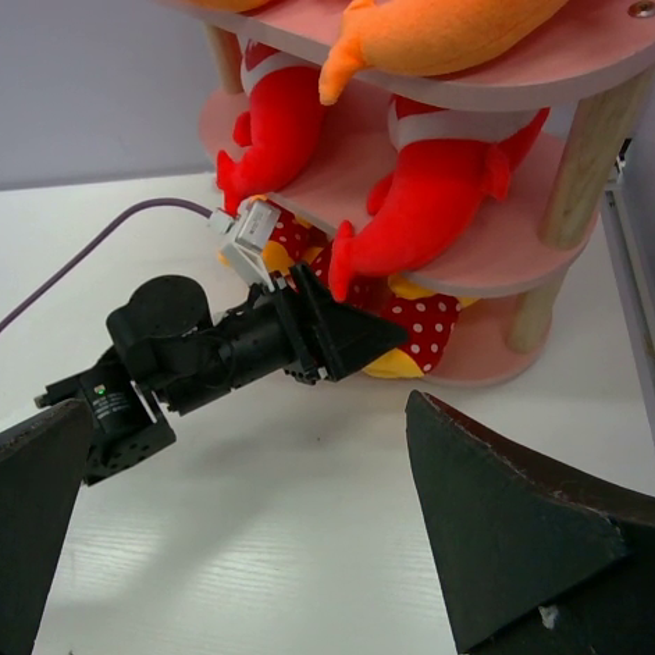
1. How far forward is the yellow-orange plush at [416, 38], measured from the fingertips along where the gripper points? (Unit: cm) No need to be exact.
The remaining forward travel before the fingers are even with the yellow-orange plush at [416, 38] is 18 cm.
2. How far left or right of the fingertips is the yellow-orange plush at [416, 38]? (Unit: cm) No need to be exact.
For the fingers to line up with the yellow-orange plush at [416, 38], the hand should shift 7 cm right.
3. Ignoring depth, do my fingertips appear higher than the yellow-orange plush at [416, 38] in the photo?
No.
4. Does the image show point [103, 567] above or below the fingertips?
Point [103, 567] appears below the fingertips in the image.
